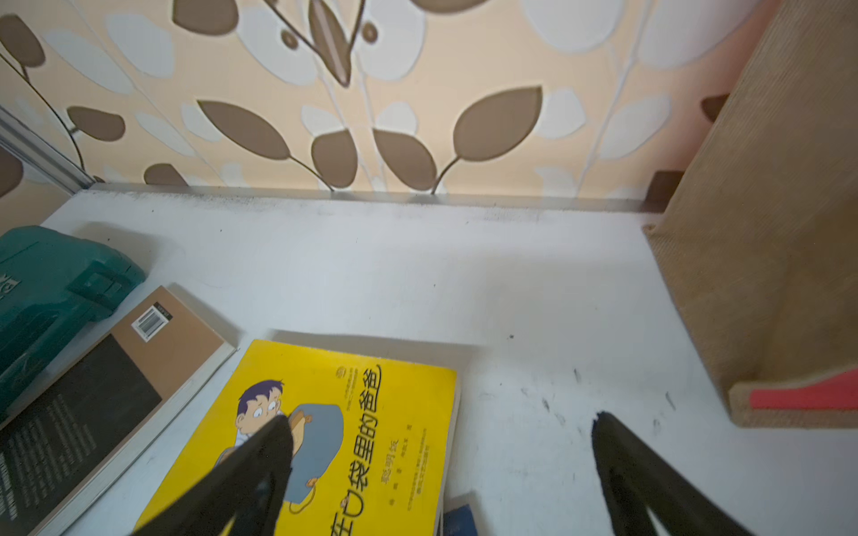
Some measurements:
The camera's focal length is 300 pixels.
I'm trying to aim at the yellow cartoon book seen at (x=324, y=441) — tell me the sideways and up/down shift. Reply in plain English.

8.9 cm to the left and 13.5 cm down to line up with the yellow cartoon book seen at (x=324, y=441).

How far is the yellow cartoon book seen at (x=324, y=441) beyond where the jaws currently end, along the gripper axis? Tell me briefly.

About 8.9 cm along the axis.

